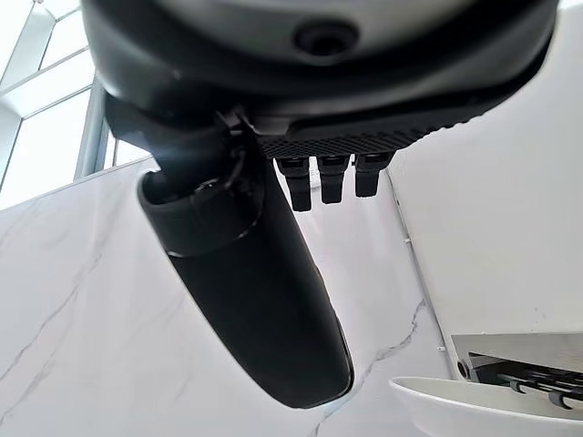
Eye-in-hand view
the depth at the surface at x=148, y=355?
0.635 m.
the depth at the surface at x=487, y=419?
0.158 m.
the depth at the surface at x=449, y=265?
0.430 m.
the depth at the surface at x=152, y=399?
0.600 m.
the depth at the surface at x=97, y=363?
0.665 m.
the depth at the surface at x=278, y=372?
0.072 m.
